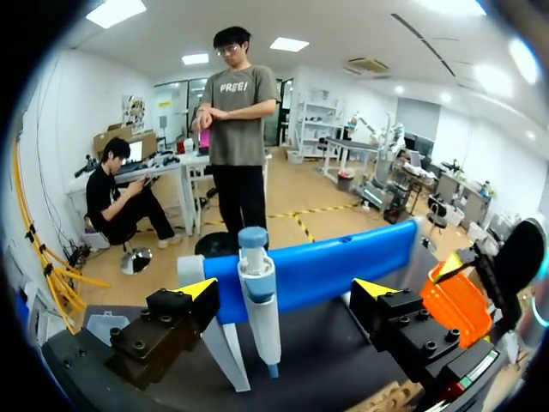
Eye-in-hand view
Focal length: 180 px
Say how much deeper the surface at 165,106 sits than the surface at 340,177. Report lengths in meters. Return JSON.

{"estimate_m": 0.94}

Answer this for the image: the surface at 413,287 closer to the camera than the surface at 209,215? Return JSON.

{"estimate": true}

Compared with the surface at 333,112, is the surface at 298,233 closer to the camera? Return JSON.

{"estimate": true}

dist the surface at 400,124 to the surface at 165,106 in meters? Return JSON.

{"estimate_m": 5.87}

